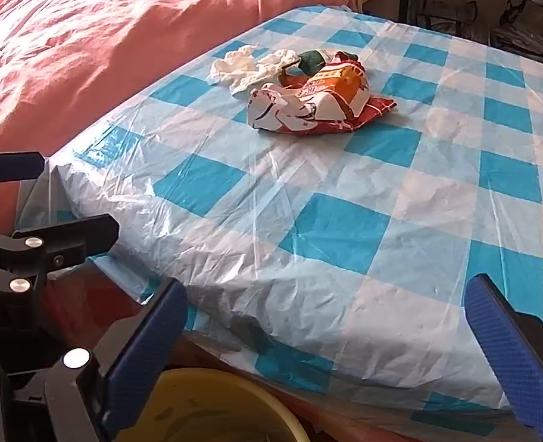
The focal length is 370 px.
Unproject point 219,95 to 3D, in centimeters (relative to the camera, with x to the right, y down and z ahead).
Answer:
(-5.5, -12.6, 35.7)

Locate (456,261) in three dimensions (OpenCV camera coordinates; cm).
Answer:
(11.0, 2.6, 19.9)

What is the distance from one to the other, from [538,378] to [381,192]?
19.5 cm

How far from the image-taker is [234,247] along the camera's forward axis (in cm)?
21.9

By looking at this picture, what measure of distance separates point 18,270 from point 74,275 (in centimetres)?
22.2

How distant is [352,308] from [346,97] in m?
0.199

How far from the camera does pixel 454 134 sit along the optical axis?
0.292 metres

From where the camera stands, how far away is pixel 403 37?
454 millimetres

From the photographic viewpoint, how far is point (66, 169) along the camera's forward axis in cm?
28.6

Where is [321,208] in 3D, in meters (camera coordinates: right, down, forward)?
(0.033, -0.008, 0.240)

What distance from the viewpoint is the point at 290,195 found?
0.818 feet

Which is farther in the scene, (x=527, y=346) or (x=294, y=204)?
(x=294, y=204)

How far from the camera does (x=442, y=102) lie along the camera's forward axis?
0.330 metres

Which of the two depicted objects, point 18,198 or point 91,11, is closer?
point 18,198

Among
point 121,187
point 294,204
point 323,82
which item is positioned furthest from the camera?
point 323,82

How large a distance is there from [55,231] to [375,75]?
361mm

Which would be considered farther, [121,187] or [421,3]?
[421,3]

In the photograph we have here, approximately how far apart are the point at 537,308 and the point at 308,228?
14.9 centimetres

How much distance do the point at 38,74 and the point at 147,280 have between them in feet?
0.932

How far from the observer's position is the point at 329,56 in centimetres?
35.6

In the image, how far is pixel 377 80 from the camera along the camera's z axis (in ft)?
1.205

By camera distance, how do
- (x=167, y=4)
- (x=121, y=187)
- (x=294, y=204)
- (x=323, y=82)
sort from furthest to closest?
(x=167, y=4)
(x=323, y=82)
(x=121, y=187)
(x=294, y=204)

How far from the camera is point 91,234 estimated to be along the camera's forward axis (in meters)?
0.147
